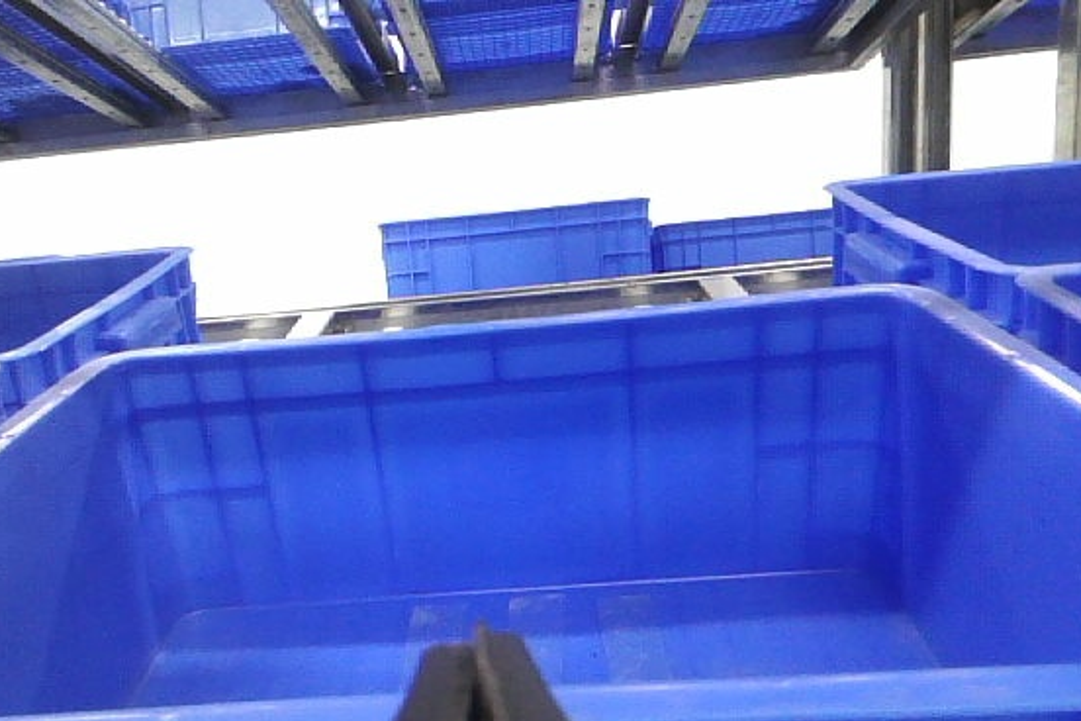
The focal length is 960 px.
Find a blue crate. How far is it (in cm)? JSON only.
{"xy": [594, 240], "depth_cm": 152.9}
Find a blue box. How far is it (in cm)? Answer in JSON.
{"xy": [38, 314], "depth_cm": 85.3}
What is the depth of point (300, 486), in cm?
53.8
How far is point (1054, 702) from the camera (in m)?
0.198
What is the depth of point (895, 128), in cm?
186.5
